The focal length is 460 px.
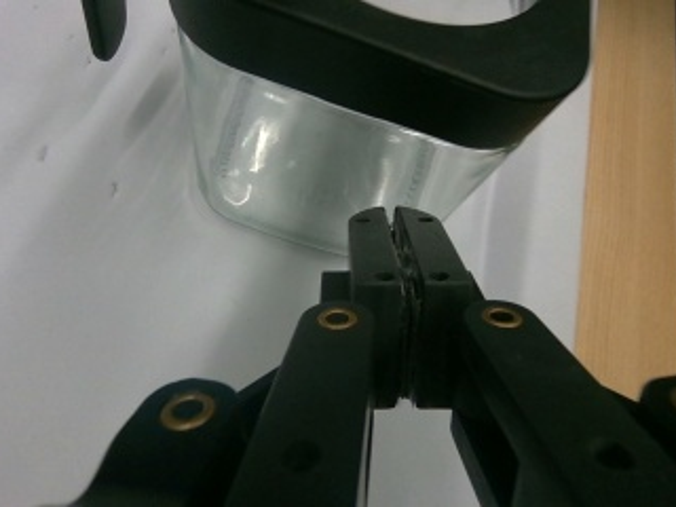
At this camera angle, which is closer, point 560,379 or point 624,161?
point 560,379

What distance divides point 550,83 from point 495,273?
0.091 meters

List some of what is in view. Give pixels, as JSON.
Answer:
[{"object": "jar", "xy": [332, 148]}]

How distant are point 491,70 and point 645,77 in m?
0.222

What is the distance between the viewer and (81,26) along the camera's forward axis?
0.152 m

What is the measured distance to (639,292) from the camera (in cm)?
17.8

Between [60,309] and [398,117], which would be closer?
[398,117]

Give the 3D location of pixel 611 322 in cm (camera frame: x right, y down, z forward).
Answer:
(10.3, 2.6, 16.7)

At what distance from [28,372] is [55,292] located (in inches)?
0.80

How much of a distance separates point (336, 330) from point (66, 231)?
0.099 metres

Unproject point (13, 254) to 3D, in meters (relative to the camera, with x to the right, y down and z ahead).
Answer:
(-0.084, 0.000, 0.122)

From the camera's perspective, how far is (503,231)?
0.162 meters

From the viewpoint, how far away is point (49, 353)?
11.6cm

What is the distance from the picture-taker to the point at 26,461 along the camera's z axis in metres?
0.106

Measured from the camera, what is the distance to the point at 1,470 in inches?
4.13

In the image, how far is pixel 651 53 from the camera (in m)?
0.242

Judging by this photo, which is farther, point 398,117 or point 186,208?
point 186,208

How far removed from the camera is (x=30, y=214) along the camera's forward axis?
12.7 cm
